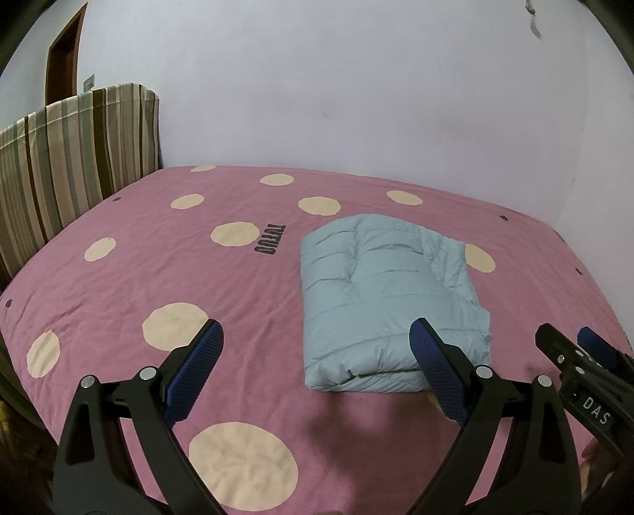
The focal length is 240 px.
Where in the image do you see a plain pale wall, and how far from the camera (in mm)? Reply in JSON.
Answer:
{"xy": [357, 99], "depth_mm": 670}

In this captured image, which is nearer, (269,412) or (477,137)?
(269,412)

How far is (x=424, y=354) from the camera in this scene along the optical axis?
97mm

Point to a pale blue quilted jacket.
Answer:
(386, 301)

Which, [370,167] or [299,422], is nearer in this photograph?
[299,422]

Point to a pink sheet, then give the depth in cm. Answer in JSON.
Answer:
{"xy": [131, 277], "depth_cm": 35.2}

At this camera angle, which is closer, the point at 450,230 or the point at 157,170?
the point at 450,230

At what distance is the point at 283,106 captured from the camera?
0.733m

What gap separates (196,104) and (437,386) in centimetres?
111.1

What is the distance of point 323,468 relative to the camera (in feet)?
0.536

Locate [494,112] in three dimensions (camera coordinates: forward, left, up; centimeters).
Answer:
(55.5, -60.9, 50.1)

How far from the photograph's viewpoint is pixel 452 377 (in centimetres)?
7.0

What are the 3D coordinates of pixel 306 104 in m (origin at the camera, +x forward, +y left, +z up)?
(0.713, 0.033, 0.525)

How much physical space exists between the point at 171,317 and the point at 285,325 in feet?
0.536

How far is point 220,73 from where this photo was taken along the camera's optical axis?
0.684 meters

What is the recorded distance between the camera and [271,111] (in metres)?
0.748

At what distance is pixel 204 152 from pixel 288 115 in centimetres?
40.3

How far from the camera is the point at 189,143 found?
0.875 m

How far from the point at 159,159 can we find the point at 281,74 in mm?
711

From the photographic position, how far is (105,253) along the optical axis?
0.405 meters

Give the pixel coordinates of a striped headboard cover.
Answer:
(75, 159)
